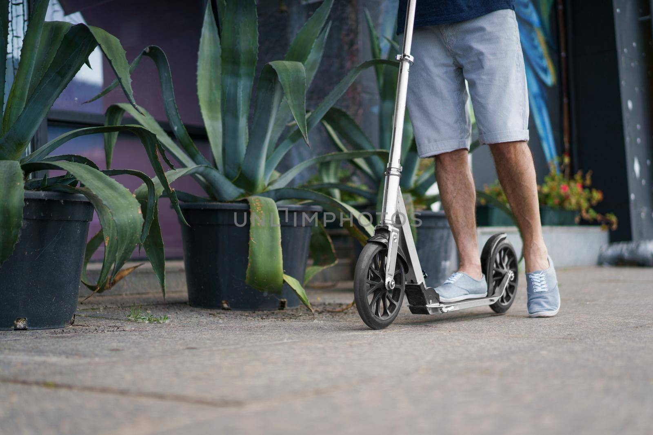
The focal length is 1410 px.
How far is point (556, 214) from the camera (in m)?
11.84
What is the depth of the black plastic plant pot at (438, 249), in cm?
642.2
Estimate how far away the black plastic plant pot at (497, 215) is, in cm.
1093.0
